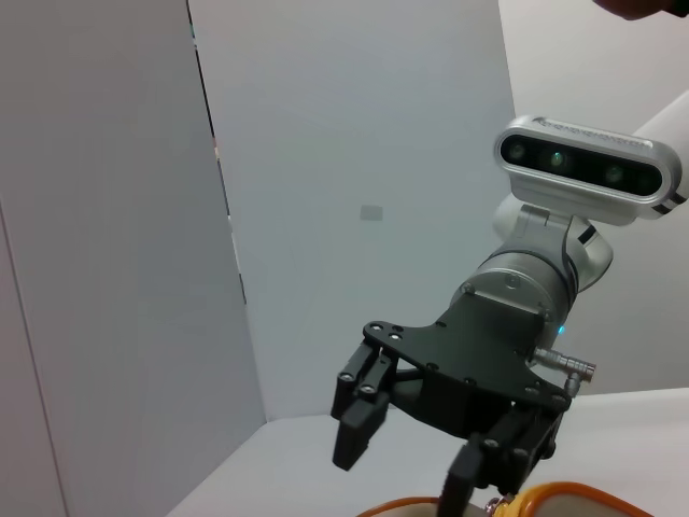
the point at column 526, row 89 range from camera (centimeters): 137
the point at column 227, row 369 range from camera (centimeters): 83
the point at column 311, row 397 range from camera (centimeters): 90
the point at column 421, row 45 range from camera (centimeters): 83
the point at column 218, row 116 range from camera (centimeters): 89
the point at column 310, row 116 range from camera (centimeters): 87
